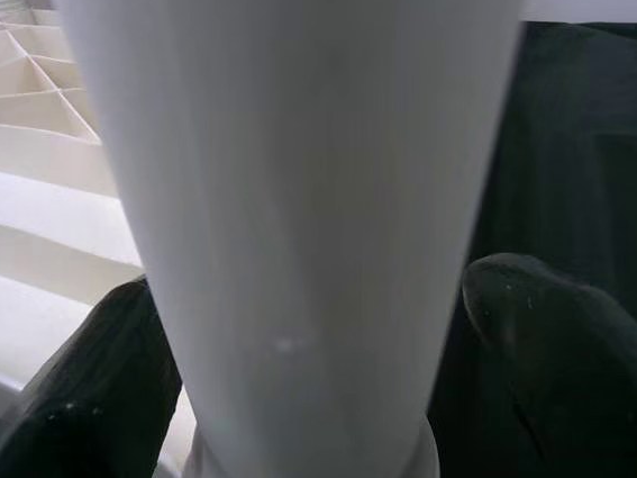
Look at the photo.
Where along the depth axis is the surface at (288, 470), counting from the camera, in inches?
That's 2.5in.

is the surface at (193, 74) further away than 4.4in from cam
No

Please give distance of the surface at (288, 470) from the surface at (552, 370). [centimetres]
About 4.3cm apart.

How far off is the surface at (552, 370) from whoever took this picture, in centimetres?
Estimated at 7.3cm.

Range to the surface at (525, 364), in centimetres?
Estimated at 7.8cm.

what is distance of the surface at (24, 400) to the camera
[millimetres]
It's 58mm away.

